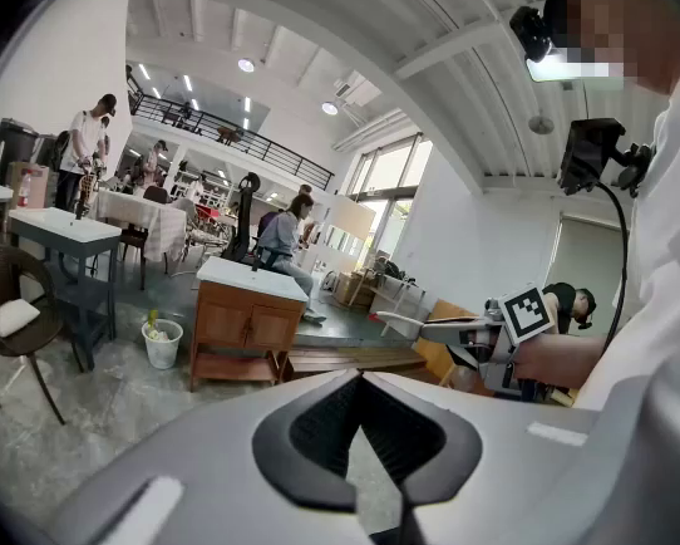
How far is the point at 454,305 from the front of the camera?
225.6cm

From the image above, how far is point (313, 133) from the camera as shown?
6113 mm

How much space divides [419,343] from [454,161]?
2.52 metres

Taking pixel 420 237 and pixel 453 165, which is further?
pixel 420 237

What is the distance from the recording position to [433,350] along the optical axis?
89.27 inches

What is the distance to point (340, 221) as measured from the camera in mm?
3965

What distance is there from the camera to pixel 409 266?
125.70 inches

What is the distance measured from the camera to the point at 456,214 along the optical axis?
2.62 meters

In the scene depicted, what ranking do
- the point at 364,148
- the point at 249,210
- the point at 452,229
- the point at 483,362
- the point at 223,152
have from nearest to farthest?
the point at 483,362 < the point at 249,210 < the point at 452,229 < the point at 223,152 < the point at 364,148

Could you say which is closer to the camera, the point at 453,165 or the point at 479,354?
the point at 479,354

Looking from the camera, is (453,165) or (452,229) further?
(452,229)

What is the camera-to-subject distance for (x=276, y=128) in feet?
18.32

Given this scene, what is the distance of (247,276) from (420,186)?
3.58m

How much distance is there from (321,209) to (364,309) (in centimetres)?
435.8

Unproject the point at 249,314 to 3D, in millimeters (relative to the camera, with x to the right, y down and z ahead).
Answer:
(-513, 231, 1006)

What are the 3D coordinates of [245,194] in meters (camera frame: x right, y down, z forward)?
(-0.751, -0.618, 1.378)

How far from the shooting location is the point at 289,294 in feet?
3.58

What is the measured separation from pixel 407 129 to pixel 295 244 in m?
4.94

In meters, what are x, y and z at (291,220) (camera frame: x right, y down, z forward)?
(-0.435, -0.467, 1.661)

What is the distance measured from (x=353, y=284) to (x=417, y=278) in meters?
1.10

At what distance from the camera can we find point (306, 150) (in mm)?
6262

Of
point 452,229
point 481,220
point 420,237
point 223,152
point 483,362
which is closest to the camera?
point 483,362

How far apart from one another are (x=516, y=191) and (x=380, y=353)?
2774 millimetres
